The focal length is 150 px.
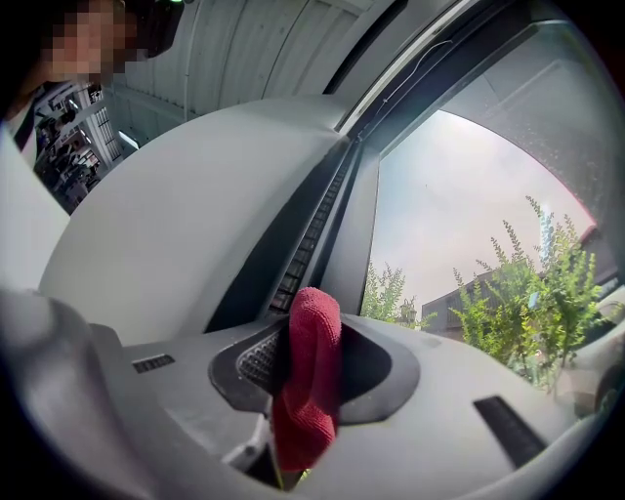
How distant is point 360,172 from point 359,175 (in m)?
0.012

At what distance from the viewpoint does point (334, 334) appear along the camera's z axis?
0.077 metres

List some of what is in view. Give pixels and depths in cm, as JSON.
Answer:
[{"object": "red cloth", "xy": [307, 376], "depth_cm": 7.7}]

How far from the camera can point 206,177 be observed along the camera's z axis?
0.508ft

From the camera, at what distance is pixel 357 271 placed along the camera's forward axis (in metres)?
0.159

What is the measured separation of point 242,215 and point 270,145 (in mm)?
159

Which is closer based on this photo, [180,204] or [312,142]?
[180,204]

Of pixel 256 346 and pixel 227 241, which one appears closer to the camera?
pixel 256 346

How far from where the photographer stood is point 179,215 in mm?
125

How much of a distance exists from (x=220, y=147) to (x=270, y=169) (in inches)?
3.45

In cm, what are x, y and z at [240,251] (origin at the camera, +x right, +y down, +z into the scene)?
(-8.0, 0.6, 15.0)

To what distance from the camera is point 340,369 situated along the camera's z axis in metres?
0.076

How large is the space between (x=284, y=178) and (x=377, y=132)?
296mm

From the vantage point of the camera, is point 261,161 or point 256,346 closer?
point 256,346

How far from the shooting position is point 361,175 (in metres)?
0.253

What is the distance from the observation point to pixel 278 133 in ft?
0.854

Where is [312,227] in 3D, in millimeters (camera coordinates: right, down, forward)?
(-2, -20, 152)

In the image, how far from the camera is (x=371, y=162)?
1.004ft
